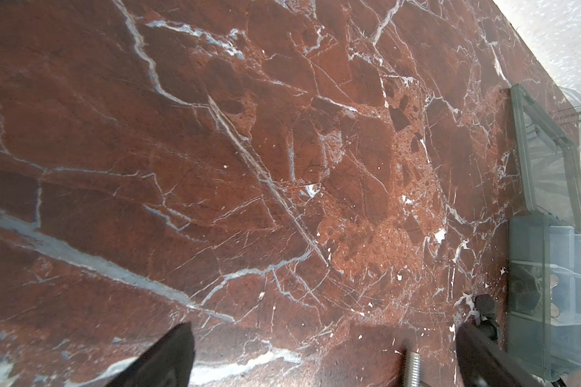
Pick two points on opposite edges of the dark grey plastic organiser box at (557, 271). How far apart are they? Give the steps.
True span ~ 43.7 cm
Edge pixels: (557, 125), (557, 379)
Apparent span = 379 - 125 = 254 px
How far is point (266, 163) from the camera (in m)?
0.184
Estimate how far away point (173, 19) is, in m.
0.158
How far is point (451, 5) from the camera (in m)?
0.344
